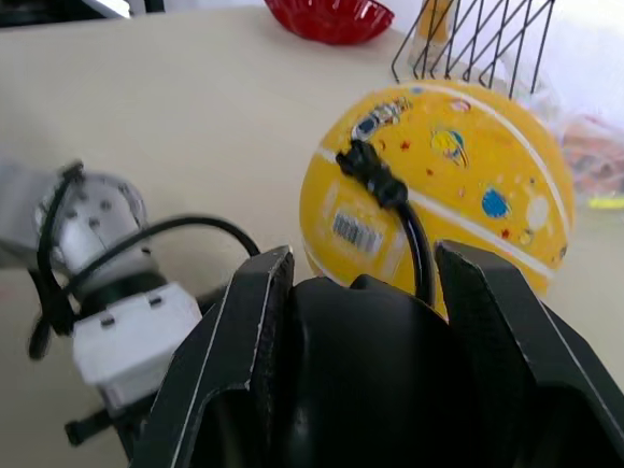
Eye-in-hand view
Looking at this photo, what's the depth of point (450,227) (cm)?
Close to 20.5 cm.

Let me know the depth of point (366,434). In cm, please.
It's roughly 6.5 cm from the lens.

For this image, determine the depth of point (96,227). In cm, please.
Its depth is about 23.7 cm.

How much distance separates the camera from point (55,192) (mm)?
238 mm, roughly.

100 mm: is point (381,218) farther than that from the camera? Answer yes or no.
Yes

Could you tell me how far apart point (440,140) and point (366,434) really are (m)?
About 0.180 m apart.

